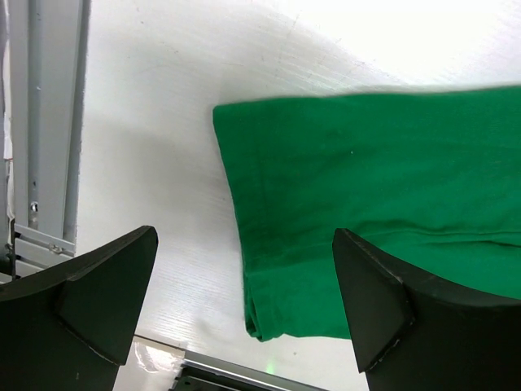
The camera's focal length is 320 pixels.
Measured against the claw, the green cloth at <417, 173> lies right.
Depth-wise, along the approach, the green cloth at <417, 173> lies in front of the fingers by 2 inches.
